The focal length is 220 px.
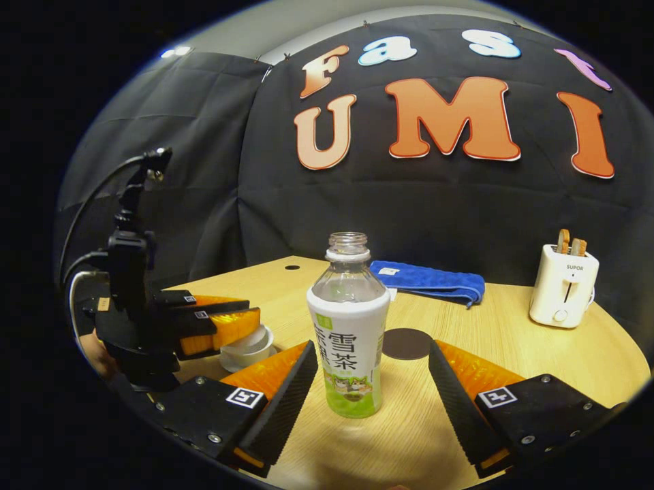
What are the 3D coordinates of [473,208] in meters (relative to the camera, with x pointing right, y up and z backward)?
(0.358, 0.108, -0.451)

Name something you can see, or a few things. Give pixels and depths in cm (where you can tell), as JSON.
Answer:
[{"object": "white teacup", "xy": [241, 357], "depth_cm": 22.1}, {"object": "white toaster", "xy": [565, 285]}, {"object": "uncapped water bottle", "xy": [348, 333]}, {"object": "folded blue towel", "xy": [428, 280], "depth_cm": 47.8}, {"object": "dark round coaster", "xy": [405, 344], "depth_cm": 29.8}]

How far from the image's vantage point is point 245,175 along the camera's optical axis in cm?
97.4

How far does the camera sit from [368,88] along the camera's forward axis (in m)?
0.54

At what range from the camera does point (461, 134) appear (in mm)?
406

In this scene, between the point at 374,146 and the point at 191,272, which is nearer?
the point at 374,146

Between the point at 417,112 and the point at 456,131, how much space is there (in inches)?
5.01

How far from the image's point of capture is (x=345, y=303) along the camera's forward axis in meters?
0.13

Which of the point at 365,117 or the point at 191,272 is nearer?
the point at 365,117

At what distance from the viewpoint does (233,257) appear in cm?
100.2

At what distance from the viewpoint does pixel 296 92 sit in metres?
0.73

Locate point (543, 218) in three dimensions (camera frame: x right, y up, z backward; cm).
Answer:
(50.7, 8.0, -32.6)

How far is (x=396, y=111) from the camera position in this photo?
1.649ft

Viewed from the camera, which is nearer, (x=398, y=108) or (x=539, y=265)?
(x=539, y=265)

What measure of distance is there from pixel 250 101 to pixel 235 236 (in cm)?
82.5

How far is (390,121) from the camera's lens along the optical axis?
52.4cm

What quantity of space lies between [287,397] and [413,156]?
611mm

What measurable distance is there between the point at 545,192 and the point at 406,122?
42.7 cm
